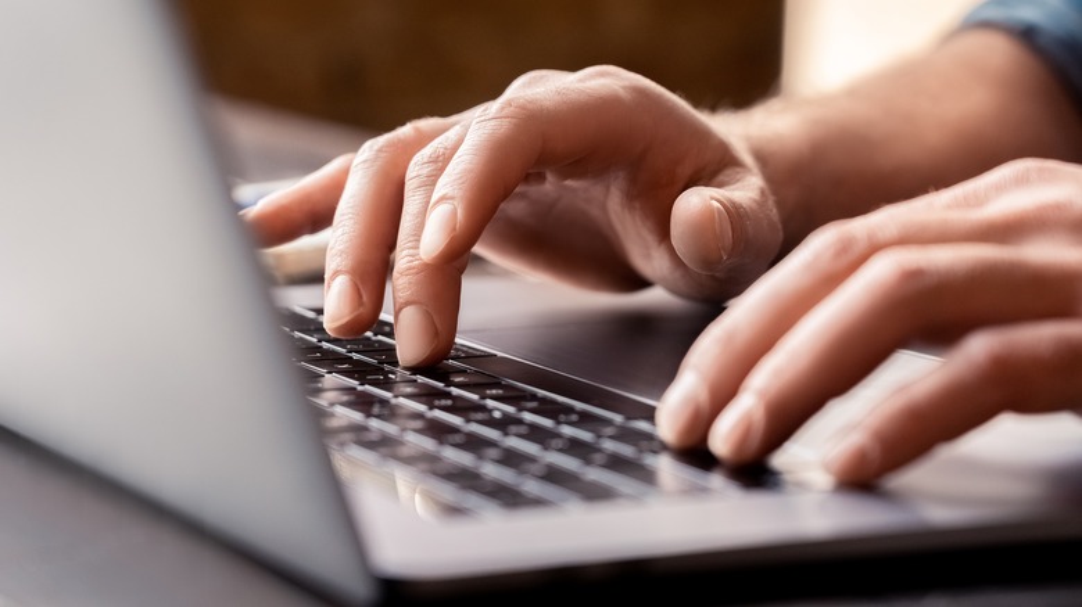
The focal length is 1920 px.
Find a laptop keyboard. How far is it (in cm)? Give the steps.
Location: (490, 428)
Endpoints: (307, 387), (773, 487)
Apparent span = sqrt((773 - 307)**2 + (487 - 387)**2) = 477 px
True span ~ 15.0 cm
Depth = focal length * true span / apparent span = 1920 * 15.0 / 477 = 60.4 cm
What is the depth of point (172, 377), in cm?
53.5
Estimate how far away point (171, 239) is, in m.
0.514
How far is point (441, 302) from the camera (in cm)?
71.3
